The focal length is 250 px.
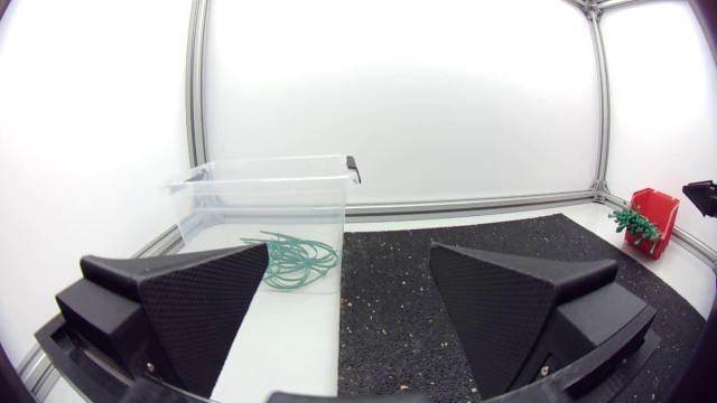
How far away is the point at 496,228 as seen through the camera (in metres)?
0.487

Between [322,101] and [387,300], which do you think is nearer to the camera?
[387,300]

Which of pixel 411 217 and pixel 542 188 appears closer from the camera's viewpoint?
pixel 411 217

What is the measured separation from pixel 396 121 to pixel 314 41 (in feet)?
0.922

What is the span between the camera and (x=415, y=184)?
0.635 metres

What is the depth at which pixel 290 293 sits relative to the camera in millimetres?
335

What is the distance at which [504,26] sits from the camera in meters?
0.521

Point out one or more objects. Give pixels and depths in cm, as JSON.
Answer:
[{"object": "bin", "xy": [268, 207], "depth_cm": 29.0}]

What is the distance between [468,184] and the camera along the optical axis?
2.085ft

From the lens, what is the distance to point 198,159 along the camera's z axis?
0.567 m

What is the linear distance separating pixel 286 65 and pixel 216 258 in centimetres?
59.2

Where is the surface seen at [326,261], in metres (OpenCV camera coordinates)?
(-0.028, 0.105, 0.326)

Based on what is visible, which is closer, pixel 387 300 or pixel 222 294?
pixel 222 294

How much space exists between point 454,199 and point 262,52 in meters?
0.623

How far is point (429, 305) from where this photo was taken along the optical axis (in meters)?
0.287

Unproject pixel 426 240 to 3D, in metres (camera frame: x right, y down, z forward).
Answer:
(0.151, 0.112, 0.466)

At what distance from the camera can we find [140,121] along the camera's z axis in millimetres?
367

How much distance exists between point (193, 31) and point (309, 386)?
0.751 metres
